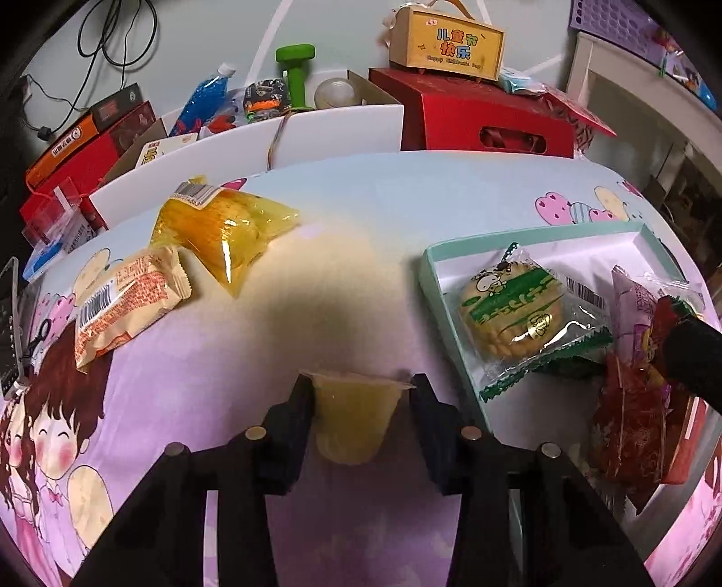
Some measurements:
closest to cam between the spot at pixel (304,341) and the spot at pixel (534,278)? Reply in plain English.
The spot at pixel (534,278), by the look of it.
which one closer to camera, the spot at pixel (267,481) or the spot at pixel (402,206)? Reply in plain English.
The spot at pixel (267,481) is closer to the camera.
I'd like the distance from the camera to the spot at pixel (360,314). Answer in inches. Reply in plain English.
6.0 inches or so.
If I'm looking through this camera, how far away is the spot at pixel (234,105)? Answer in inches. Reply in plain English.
Its depth is about 14.5 inches.
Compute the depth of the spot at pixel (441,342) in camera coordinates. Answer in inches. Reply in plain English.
5.6 inches.
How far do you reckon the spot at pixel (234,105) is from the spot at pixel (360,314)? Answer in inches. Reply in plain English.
approx 19.5 inches
